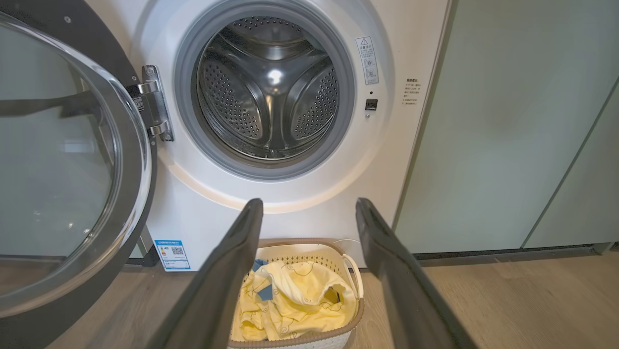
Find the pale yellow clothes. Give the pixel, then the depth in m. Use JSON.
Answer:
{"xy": [296, 306], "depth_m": 0.491}

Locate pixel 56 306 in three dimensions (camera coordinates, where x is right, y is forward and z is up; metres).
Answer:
(-0.242, 0.218, -0.126)

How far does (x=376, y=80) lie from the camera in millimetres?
425

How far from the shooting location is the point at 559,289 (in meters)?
0.652

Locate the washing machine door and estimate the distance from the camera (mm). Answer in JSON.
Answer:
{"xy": [58, 159], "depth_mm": 279}

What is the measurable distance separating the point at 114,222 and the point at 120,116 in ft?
0.487

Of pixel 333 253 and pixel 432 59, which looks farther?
pixel 333 253

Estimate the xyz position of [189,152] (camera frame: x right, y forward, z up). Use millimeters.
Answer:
(-241, 483, 43)

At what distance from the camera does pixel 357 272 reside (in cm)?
48.7

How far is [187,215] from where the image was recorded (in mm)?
551

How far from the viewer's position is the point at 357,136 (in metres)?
0.482

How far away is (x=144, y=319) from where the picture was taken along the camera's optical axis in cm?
57.6

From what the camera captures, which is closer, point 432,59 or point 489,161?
point 432,59

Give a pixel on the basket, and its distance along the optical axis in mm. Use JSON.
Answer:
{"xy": [296, 340], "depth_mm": 404}

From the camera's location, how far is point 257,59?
0.411 m

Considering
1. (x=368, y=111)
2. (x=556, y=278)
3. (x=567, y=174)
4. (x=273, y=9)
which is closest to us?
(x=273, y=9)

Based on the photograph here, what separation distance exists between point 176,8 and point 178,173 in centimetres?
29.6

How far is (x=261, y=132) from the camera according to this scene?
481 mm

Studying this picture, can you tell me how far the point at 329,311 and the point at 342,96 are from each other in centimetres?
43.0

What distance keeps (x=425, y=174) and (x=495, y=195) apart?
0.680 feet
